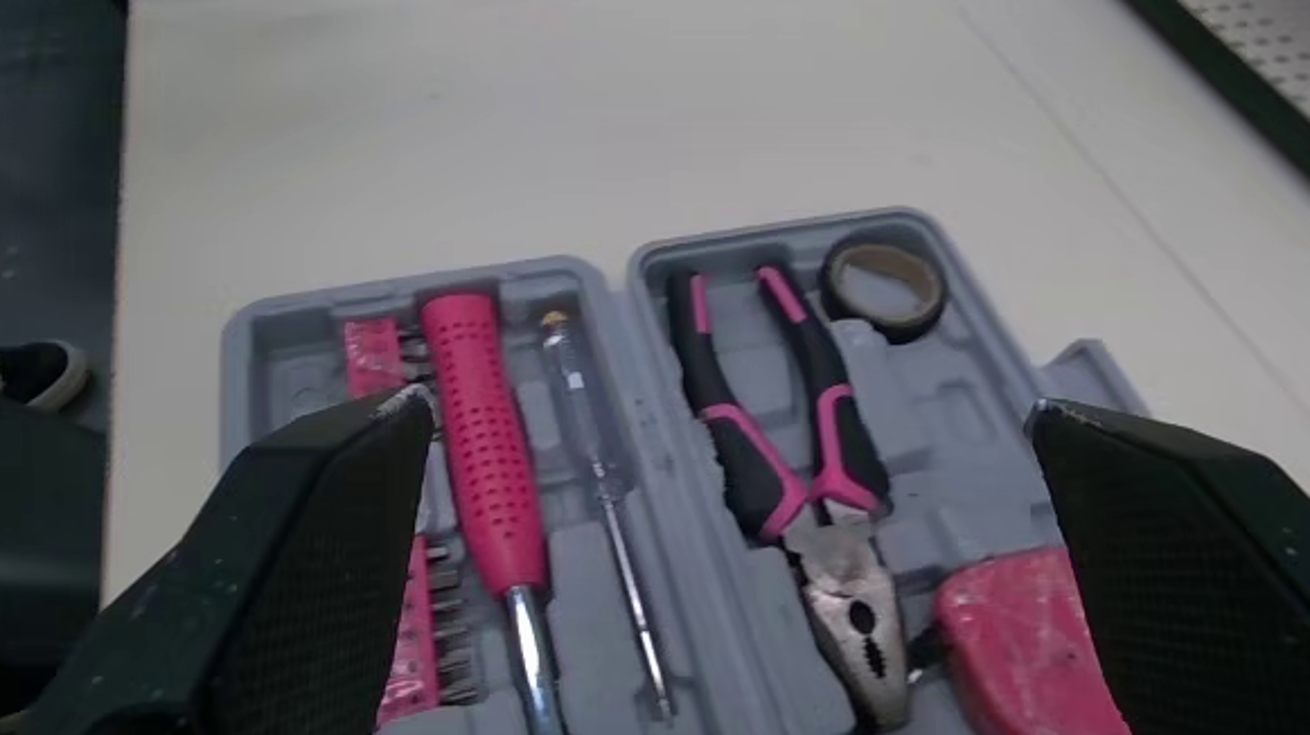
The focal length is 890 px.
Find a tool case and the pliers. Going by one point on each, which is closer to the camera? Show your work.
Tool case: at (763, 724), depth ≈ 21.8 cm
Pliers: at (817, 521), depth ≈ 25.8 cm
Comparison: 21.8 < 25.8
Closer to the camera: tool case
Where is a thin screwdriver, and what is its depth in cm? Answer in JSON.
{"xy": [582, 431], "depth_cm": 26.9}
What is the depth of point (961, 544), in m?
0.256
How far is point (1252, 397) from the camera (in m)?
0.318
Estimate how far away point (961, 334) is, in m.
0.305
